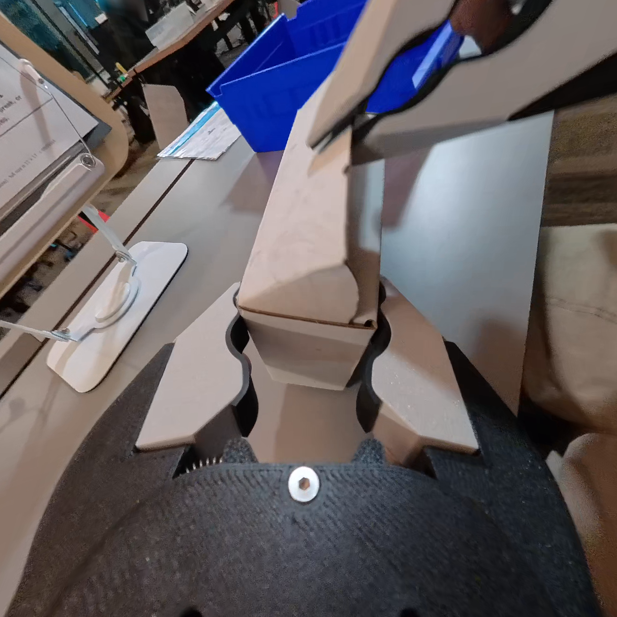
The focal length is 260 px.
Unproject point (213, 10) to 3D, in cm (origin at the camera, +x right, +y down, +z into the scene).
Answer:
(-63.0, -196.7, 171.0)

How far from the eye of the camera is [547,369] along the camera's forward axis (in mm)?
225

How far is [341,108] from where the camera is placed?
0.087 metres

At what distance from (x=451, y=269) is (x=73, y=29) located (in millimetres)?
6849

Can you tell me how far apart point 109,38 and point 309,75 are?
4408 mm

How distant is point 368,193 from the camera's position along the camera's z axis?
0.395 ft

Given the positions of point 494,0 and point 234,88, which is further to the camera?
point 234,88

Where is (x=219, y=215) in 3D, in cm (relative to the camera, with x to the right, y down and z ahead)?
(-13.4, -14.0, 38.9)

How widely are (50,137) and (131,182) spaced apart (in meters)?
3.869

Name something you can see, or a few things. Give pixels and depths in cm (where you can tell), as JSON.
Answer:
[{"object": "clear stand", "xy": [58, 201]}, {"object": "mailer box", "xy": [307, 233], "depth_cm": 9.1}, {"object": "blue bin", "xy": [277, 96], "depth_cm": 32.5}, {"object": "grey bench", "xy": [207, 207], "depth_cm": 42.1}]

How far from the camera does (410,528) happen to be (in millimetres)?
45

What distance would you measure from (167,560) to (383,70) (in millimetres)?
130

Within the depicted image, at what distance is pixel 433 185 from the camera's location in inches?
9.80

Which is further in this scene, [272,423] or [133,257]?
[133,257]

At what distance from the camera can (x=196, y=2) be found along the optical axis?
6.508ft

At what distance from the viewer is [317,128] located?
94 mm

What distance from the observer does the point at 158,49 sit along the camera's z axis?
1.821 metres

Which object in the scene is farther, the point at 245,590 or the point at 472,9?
the point at 472,9
